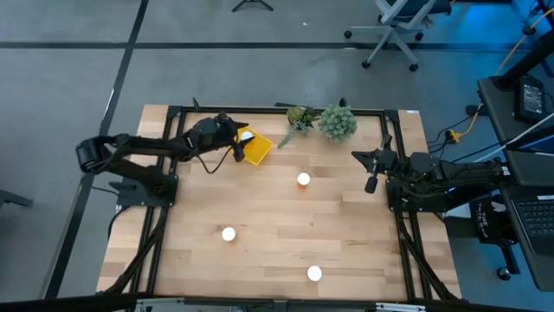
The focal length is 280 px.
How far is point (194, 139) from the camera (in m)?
0.854
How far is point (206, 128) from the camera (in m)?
0.826
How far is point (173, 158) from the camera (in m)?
0.844
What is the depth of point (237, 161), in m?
0.945
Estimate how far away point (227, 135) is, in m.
0.891
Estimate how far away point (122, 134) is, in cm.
72.4
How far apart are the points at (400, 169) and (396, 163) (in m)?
0.020
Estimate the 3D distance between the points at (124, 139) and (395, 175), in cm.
76.4
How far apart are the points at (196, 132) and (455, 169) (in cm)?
77.2
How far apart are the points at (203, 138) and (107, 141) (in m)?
0.253
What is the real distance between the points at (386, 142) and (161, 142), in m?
0.670
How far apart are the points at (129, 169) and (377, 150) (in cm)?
74.3
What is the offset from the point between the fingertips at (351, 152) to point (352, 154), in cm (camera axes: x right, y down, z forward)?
0.1, 0.6, -0.8
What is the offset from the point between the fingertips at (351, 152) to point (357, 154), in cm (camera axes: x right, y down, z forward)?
1.8, 0.6, -0.4
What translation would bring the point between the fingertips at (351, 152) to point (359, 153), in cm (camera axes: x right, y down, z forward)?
2.0, 0.3, -1.4
